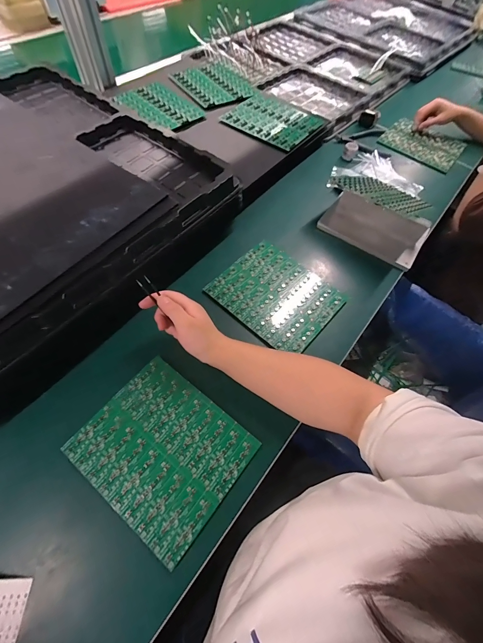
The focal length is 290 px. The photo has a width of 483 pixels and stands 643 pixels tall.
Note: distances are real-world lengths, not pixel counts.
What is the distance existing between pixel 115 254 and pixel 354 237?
0.486 m

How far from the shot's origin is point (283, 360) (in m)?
0.391

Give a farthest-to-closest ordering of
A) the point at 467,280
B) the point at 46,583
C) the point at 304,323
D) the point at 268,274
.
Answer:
the point at 467,280 → the point at 268,274 → the point at 304,323 → the point at 46,583

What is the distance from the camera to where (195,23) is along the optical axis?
141.5 centimetres

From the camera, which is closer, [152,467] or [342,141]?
[152,467]

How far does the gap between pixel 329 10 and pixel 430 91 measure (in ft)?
1.668

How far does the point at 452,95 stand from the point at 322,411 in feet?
4.505

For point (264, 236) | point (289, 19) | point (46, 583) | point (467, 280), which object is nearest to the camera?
point (46, 583)

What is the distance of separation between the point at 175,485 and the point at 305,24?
1519mm

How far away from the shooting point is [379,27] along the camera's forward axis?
1.138 meters

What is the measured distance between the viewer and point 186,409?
39.8cm

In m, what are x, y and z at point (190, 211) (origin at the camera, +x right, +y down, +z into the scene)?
(-0.081, -0.174, 0.455)

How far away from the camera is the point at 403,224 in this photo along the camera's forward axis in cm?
56.5

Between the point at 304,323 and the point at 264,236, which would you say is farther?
the point at 264,236

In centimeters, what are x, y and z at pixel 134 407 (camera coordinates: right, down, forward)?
(-14.8, 11.8, 39.4)

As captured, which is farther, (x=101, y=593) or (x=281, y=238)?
(x=281, y=238)

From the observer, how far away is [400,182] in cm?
66.6

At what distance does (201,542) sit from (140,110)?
839 millimetres

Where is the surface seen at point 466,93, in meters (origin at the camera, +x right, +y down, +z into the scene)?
(0.807, -0.817, 1.026)

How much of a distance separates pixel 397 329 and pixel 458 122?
574 millimetres

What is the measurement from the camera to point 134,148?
543 millimetres

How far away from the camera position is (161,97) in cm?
69.6

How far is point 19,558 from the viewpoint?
315mm
